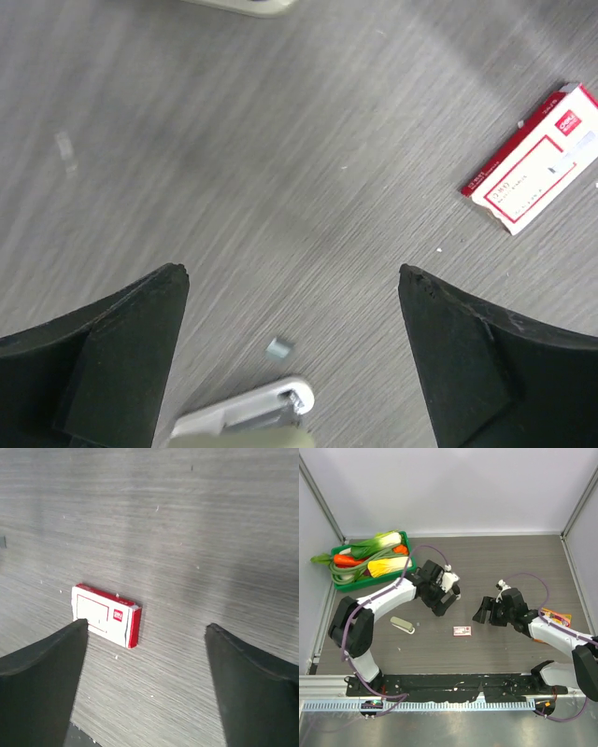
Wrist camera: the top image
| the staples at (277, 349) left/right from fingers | left by 1.1 cm |
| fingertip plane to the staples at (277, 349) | 1.0 cm |
